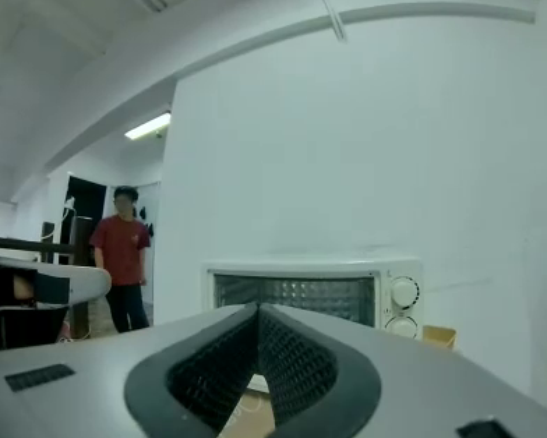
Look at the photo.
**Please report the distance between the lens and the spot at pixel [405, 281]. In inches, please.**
Around 11.9in

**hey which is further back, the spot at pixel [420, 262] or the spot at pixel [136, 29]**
The spot at pixel [136, 29]

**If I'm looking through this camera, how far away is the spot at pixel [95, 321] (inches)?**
Around 80.6in

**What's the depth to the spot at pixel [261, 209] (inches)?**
Around 31.0in

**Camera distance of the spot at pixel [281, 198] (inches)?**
Around 30.2in

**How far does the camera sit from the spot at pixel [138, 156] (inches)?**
Around 139.2in

